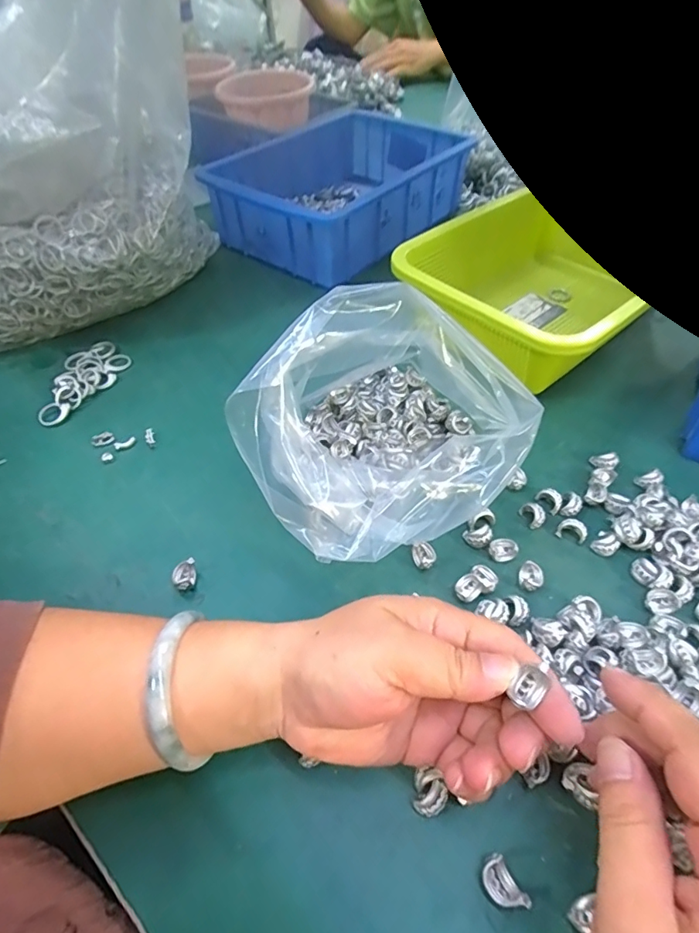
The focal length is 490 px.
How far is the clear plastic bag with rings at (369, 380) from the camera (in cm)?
31.2
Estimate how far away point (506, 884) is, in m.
0.206
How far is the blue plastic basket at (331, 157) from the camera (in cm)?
60.6
